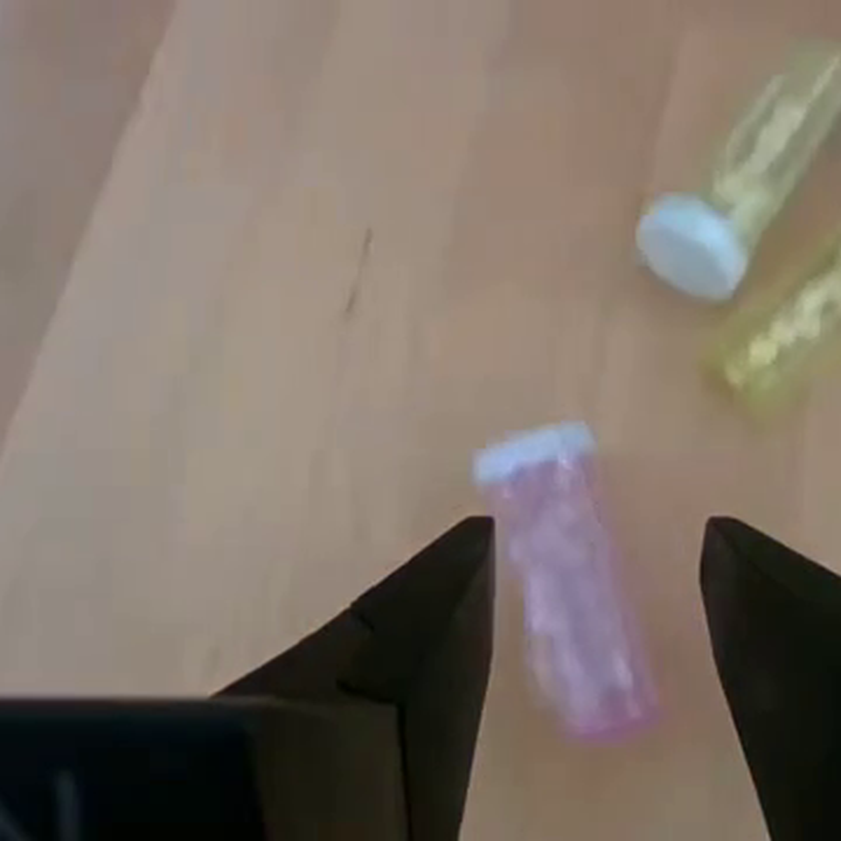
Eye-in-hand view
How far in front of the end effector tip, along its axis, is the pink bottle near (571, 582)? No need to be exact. Roughly 0.05 meters
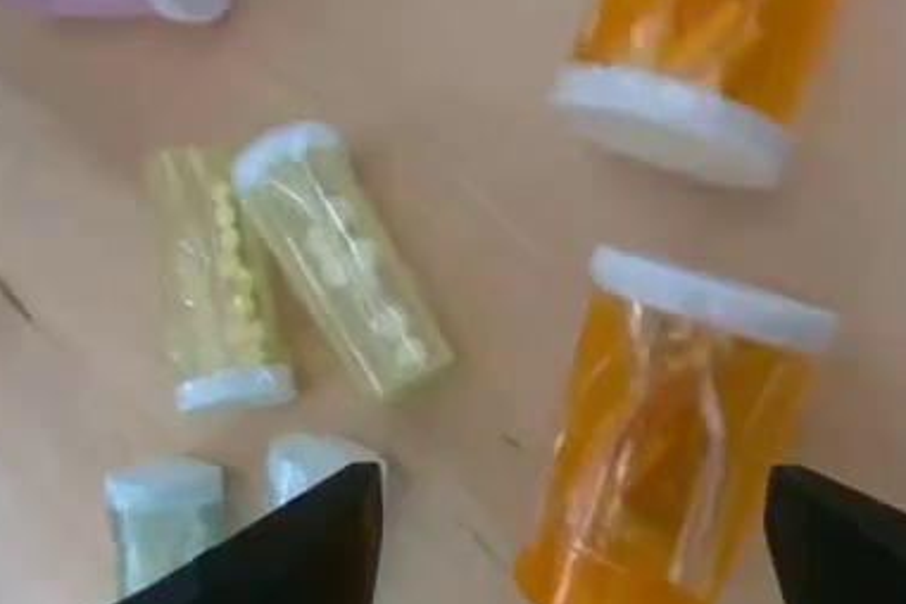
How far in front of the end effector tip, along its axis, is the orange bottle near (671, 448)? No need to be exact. Roughly 0.02 meters
